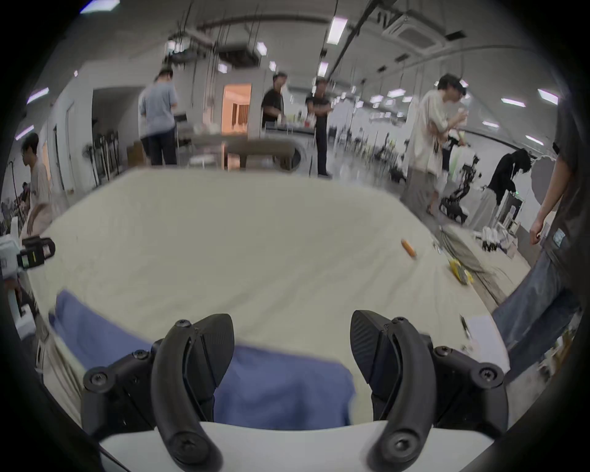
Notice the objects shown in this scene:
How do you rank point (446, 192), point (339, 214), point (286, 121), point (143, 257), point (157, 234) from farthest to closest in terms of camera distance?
1. point (446, 192)
2. point (286, 121)
3. point (339, 214)
4. point (157, 234)
5. point (143, 257)

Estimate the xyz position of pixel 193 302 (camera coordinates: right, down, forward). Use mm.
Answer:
(-200, 130, 291)

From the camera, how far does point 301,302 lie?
33.1 centimetres

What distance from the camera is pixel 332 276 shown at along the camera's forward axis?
39.6cm

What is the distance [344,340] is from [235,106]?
765.3 cm

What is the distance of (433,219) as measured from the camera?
2.51m

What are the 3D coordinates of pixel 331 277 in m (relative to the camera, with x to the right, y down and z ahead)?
(0.085, 0.094, 0.392)

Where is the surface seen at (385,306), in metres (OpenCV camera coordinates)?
(0.200, 0.155, 0.332)

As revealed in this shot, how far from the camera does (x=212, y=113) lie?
5.23 metres

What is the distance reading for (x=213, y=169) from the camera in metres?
0.98

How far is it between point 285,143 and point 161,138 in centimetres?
173.1

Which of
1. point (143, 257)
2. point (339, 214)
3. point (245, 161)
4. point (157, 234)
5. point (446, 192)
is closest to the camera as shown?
point (143, 257)

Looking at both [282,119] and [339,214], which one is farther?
[282,119]

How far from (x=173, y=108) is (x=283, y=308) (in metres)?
2.50

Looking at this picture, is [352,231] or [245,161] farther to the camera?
[245,161]

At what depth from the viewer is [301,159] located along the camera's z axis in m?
1.98

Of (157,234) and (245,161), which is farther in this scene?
(245,161)

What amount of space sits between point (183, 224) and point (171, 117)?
6.926 ft

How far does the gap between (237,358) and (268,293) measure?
0.15 meters

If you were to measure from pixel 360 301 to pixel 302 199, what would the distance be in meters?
0.49

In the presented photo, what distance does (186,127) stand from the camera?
4.53 m

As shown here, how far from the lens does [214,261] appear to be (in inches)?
15.17

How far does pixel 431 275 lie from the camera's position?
43.0cm
